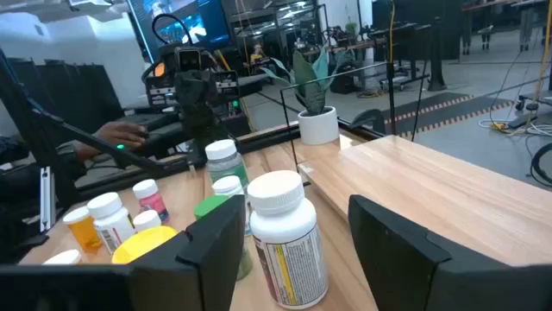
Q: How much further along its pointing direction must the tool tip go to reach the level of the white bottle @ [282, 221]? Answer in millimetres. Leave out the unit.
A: 111
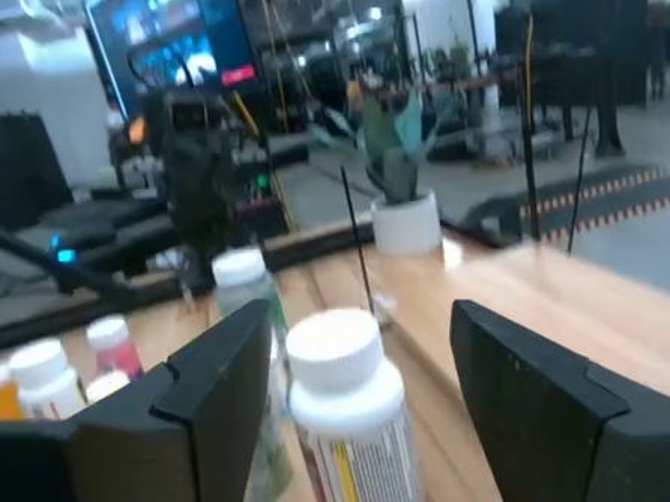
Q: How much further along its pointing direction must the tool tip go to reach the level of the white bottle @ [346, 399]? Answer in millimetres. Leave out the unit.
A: 105
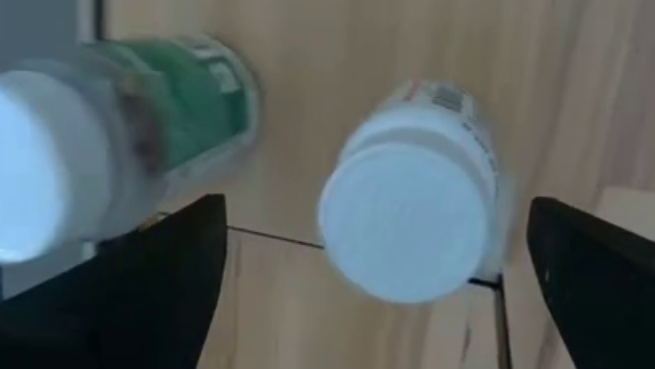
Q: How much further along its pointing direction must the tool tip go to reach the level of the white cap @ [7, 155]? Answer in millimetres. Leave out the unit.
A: 25
